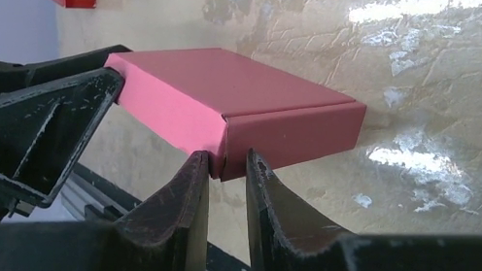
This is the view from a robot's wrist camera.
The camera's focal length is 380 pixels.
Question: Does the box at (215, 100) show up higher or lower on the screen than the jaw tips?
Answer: Higher

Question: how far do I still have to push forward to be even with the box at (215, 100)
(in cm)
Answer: 2.2 cm

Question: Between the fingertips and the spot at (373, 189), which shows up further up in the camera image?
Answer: The fingertips

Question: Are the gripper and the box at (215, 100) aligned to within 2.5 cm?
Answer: Yes

